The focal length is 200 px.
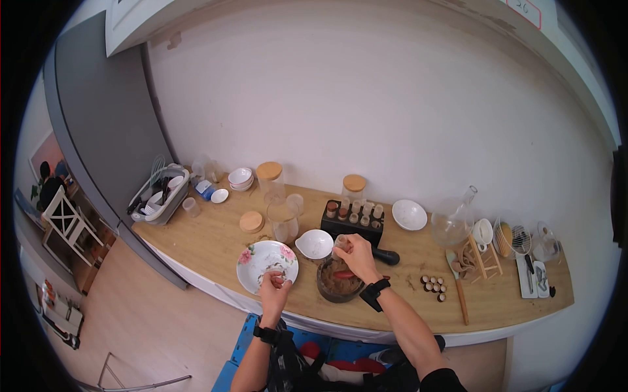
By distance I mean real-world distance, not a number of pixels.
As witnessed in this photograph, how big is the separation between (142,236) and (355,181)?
1.016 metres

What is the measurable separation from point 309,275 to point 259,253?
18.2 cm

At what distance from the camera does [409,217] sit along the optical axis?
77.3 centimetres

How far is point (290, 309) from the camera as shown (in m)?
0.533

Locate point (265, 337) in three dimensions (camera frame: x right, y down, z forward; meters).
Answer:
(-0.118, 0.297, 0.339)

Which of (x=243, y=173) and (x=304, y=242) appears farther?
(x=243, y=173)

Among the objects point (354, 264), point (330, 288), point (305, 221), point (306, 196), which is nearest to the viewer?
point (354, 264)

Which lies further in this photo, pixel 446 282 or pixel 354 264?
pixel 446 282

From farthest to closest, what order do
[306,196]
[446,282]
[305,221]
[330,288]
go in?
1. [306,196]
2. [305,221]
3. [446,282]
4. [330,288]

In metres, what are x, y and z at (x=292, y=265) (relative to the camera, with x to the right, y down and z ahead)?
(-0.090, 0.218, 0.612)

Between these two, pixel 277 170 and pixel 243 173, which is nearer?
pixel 277 170

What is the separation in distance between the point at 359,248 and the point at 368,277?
0.239 feet

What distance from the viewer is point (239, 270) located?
0.581 metres

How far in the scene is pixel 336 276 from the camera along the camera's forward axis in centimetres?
55.1

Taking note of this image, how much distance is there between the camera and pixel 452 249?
65.4 cm

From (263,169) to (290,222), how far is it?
9.75 inches

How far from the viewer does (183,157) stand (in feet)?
2.841

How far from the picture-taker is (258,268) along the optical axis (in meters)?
0.609

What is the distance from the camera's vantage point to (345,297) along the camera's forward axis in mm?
498

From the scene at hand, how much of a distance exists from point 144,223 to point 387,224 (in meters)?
1.107

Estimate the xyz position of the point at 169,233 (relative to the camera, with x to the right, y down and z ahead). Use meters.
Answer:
(-0.661, 0.160, 0.687)

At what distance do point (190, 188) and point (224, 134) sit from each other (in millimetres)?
344

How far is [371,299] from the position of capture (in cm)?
40.1
